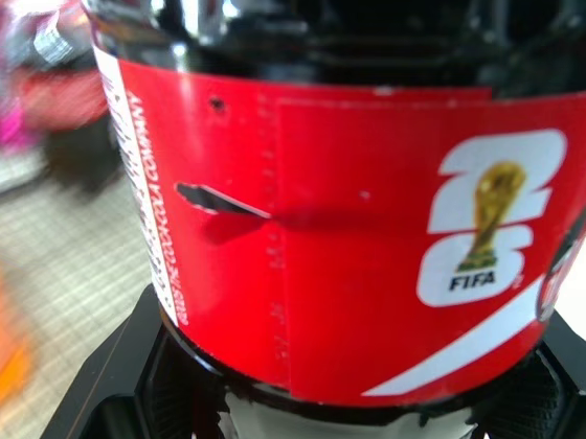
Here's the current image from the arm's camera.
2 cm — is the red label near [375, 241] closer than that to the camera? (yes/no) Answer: No
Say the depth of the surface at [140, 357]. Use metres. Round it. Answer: 0.06 m
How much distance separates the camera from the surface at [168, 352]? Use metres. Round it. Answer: 0.06 m
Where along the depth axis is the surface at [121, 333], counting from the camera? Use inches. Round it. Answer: 3 in
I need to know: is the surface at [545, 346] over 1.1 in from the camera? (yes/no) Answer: Yes
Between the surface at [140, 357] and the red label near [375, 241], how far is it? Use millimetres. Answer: 40 mm
